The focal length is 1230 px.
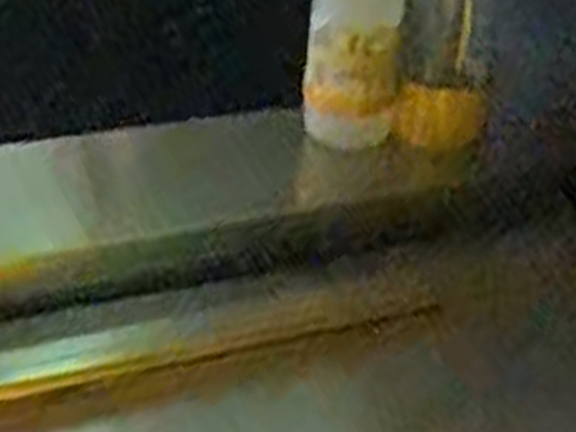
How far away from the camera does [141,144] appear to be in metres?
1.057

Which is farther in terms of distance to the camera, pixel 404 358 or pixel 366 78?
pixel 366 78

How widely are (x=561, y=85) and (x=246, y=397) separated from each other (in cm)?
35.7

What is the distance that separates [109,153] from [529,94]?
349 mm

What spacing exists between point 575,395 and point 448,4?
1.093 feet

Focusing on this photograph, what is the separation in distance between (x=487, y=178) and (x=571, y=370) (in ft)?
0.558

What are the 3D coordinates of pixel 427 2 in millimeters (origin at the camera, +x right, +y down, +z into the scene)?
(116, -178, 1012)

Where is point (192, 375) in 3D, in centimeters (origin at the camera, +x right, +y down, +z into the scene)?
(-6.8, 11.3, 89.3)

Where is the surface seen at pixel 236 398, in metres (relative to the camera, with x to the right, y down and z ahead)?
(-0.037, 0.133, 0.907)

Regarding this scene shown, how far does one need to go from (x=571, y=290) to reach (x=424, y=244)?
12.4 cm

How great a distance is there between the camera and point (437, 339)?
937 mm

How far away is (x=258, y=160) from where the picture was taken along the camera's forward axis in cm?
117.8

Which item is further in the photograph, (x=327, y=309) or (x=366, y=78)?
(x=366, y=78)

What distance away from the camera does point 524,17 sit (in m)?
0.980

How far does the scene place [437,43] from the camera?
1.019m

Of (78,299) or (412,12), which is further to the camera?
(412,12)

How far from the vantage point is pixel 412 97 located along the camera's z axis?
40.68 inches

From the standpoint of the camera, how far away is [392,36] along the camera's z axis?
39.81 inches

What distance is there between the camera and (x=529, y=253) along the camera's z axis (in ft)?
3.166

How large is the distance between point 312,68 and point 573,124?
222 millimetres

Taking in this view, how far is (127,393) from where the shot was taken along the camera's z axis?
2.878 ft
